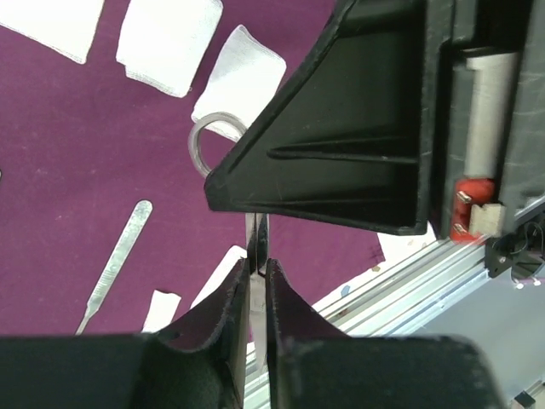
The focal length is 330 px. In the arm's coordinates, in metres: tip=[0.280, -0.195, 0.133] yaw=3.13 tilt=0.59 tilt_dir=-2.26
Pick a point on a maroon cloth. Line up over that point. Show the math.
Maroon cloth: pixel (94, 141)
Going straight down, the gripper lands at: (204, 183)
Gap right in the image ≈ -0.067 m
Gap up in the image ≈ 0.037 m
Image right, in the arm's axes = (cos(yaw), sin(yaw)) = (cos(3.13), sin(3.13)) = (-1.000, 0.012)
Image up, in the arm's axes = (-sin(yaw), cos(yaw)) = (-0.012, -1.000)
Move = gap right × image right + gap up × image up = -0.067 × (-1.000, 0.012) + 0.037 × (-0.012, -1.000) = (0.067, -0.038) m
Target = tip + move = (0.280, -0.195) + (0.067, -0.038) = (0.347, -0.233) m
Length of the move = √(0.067² + (-0.038)²) = 0.077 m
Lined up before the move (within 0.02 m)? 0.077 ≥ 0.02, so no
